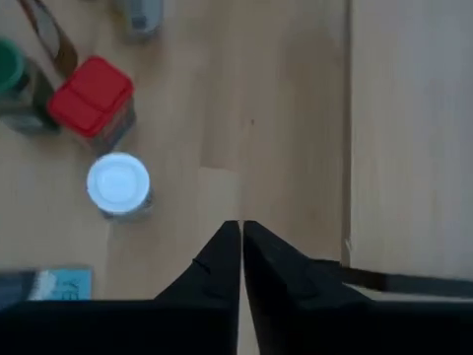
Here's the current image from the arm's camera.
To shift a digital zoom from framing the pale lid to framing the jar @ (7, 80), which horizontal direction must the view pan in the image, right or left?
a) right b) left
b
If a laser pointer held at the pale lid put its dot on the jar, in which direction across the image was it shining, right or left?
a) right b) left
b
